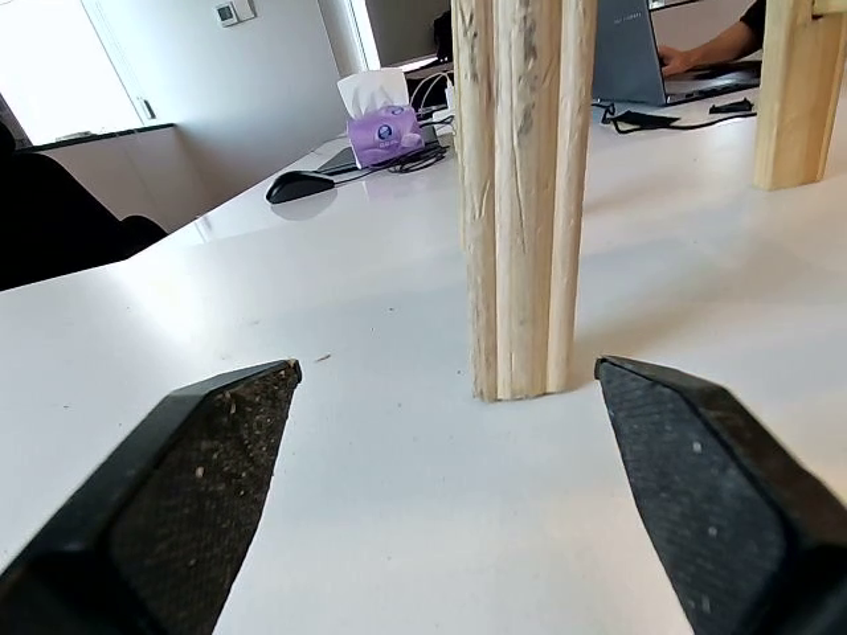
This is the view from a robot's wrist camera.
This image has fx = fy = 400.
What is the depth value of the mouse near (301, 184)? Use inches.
25.7 in, roughly.
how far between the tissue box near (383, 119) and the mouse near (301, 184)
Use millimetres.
I'd say 172 mm.
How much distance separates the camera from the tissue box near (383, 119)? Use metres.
0.661 m.
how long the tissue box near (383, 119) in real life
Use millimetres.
Estimated 119 mm.
